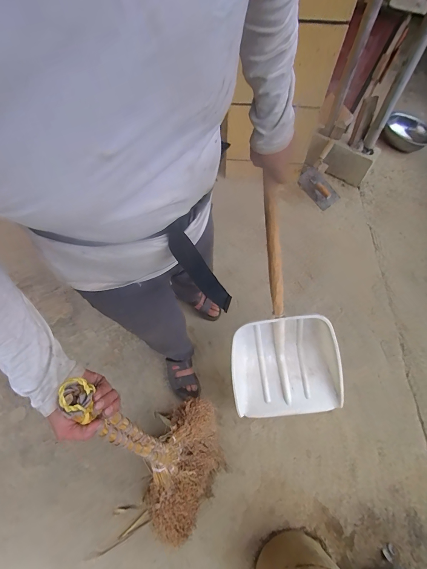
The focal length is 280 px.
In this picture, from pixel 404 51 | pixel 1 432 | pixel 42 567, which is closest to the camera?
pixel 42 567

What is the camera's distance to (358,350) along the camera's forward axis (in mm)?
1182

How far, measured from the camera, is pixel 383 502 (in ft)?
3.155

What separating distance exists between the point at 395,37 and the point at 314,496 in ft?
7.110

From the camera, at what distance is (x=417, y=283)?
1.371 meters

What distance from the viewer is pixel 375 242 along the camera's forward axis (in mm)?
1483

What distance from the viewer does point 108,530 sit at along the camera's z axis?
37.73 inches

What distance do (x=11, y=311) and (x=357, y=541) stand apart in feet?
3.958

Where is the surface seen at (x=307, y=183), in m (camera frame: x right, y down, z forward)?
(0.539, -0.578, 1.614)

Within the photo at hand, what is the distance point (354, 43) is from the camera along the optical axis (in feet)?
4.097

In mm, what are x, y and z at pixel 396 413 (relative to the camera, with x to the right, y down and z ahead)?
(702, 496, 1085)

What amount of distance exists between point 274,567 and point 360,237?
4.597 feet

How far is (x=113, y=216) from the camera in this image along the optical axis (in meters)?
0.269

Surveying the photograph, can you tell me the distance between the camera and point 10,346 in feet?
1.223

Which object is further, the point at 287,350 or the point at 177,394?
the point at 177,394

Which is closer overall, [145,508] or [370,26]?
[145,508]

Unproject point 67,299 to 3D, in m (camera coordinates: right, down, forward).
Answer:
(-0.665, 0.066, 1.287)

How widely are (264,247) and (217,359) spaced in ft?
2.003

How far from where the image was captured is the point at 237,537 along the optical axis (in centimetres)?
93.6

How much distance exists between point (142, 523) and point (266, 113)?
4.097 ft

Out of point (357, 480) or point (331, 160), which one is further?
point (331, 160)

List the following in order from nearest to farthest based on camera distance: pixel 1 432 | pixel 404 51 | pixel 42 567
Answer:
pixel 42 567 → pixel 1 432 → pixel 404 51

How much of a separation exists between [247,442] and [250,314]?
0.520 meters
